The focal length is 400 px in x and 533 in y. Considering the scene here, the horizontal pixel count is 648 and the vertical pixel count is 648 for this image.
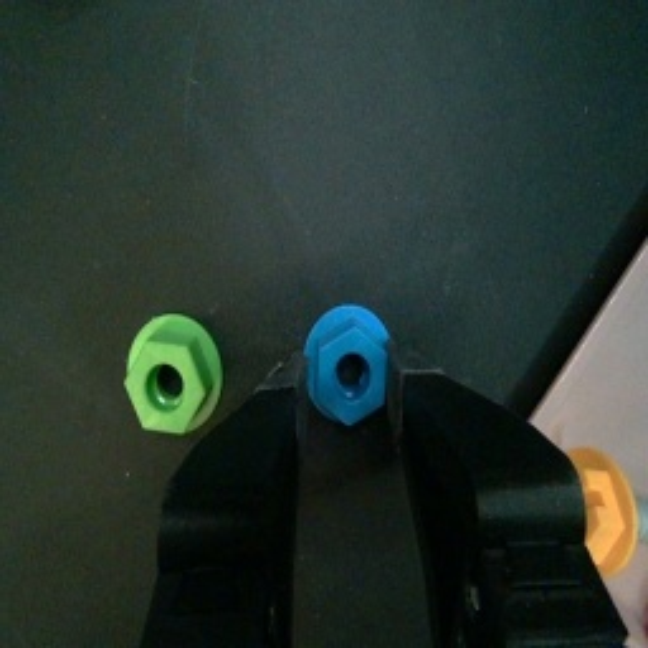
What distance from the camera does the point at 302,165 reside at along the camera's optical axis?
0.131 meters

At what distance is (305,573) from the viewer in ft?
0.488

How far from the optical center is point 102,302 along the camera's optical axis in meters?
0.134

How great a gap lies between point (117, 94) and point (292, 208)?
0.204 feet

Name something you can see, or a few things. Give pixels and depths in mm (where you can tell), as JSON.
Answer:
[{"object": "blue nut", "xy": [345, 368]}, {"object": "green nut", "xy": [173, 378], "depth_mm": 134}]

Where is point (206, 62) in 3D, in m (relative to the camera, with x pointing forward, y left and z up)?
(0.126, 0.038, 0.063)

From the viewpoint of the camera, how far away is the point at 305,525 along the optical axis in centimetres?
14.6

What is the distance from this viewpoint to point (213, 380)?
0.134 metres

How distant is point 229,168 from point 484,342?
3.89 inches

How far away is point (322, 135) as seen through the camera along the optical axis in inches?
5.13

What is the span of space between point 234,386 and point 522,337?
0.338 feet

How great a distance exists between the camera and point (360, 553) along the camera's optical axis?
14.8 cm

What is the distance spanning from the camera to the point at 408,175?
13.3 cm

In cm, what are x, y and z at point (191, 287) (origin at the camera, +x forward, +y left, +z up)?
(13.4, 4.5, 1.0)

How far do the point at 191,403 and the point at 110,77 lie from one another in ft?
0.271
